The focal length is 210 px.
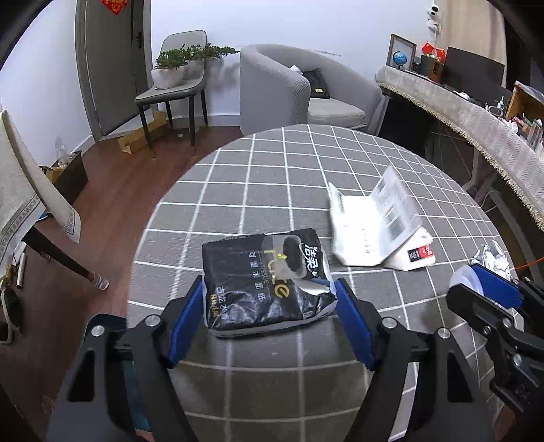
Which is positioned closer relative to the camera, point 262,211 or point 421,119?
point 262,211

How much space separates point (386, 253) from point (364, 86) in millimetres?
1217

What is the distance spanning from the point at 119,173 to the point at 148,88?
1662 mm

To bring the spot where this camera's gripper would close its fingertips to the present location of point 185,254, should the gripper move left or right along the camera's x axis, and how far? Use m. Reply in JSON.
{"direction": "left", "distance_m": 0.063}

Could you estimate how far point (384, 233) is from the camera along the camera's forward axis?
0.474 ft

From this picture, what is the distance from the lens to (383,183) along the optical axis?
157 millimetres

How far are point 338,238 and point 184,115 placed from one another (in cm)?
171.8

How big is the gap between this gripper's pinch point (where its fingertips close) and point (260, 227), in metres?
0.05

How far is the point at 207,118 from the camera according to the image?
1.45 metres

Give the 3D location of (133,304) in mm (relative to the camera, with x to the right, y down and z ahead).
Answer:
(-94, 54, 113)

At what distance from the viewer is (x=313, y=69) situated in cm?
104.1

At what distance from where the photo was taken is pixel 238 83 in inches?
49.46

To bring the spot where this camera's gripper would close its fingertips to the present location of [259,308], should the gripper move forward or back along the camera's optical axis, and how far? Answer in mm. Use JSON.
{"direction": "back", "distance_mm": 35}

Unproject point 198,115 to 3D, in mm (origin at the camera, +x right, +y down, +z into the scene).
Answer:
(-569, -861, 1412)

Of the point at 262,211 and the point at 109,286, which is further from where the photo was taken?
the point at 109,286

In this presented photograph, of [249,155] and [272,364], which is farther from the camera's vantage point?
[249,155]

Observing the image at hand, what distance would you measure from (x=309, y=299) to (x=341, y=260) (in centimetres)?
5.9

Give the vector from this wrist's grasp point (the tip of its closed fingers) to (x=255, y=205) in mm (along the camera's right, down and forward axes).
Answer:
(-13, -52, 51)

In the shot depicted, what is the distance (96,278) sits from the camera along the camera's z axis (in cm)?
55.2

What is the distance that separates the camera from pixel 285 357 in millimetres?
103

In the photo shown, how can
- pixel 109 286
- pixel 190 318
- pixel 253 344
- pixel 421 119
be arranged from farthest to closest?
1. pixel 421 119
2. pixel 109 286
3. pixel 253 344
4. pixel 190 318

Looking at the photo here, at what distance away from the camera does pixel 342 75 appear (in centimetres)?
98.1

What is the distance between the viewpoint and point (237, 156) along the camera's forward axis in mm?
235

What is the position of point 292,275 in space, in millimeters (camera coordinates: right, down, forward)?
(11, 26, 105)

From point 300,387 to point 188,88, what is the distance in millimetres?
1266

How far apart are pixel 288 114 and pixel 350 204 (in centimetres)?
69.4

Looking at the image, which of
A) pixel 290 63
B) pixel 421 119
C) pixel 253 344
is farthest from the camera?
pixel 421 119
